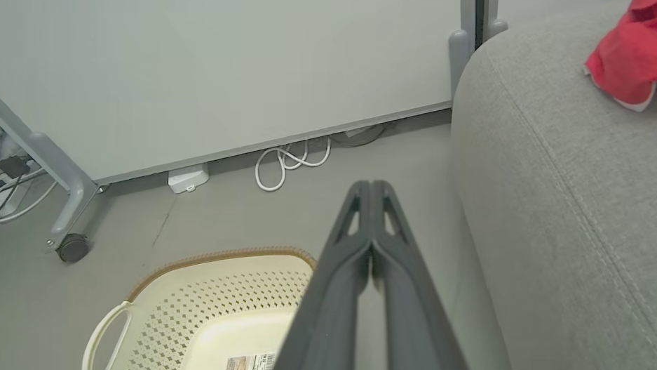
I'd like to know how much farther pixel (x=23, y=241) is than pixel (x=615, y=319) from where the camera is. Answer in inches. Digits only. 30.9
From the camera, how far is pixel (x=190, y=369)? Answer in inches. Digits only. 22.5
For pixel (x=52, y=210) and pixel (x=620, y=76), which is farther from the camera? pixel (x=52, y=210)
